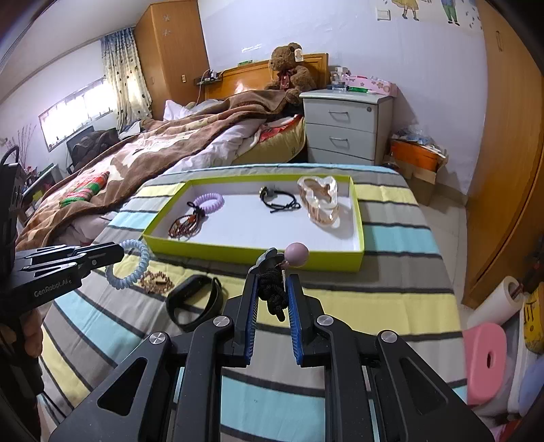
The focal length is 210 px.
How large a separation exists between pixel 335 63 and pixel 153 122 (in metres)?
1.776

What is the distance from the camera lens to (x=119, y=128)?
1882mm

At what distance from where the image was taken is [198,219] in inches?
11.61

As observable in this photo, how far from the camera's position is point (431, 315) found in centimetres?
14.6

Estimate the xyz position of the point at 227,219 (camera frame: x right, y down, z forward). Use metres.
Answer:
(-0.062, -0.012, 0.296)

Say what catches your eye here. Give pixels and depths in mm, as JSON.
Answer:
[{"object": "round pink bead", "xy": [296, 255], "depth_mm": 123}, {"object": "striped cloth worktop", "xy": [356, 306], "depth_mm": 175}, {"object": "sparkly beaded hair clip", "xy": [154, 282], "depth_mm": 224}, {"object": "smooth black rubber wristband", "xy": [195, 302], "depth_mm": 202}]

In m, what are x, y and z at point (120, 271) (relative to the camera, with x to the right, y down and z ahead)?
(-0.220, 0.063, 0.246)

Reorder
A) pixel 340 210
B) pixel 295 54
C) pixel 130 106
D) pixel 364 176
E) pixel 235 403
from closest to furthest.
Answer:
pixel 235 403
pixel 340 210
pixel 364 176
pixel 295 54
pixel 130 106

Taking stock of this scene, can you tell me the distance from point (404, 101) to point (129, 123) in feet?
9.428

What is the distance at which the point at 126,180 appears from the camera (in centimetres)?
62.7

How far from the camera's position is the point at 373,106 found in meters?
0.712

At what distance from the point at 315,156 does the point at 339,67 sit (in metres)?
0.692

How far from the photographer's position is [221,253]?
0.225 m

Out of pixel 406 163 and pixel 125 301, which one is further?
pixel 406 163

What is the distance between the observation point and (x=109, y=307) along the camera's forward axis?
200mm

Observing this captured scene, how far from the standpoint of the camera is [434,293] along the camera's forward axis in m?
0.161

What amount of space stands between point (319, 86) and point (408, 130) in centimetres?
62.1

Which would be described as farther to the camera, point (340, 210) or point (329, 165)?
point (329, 165)
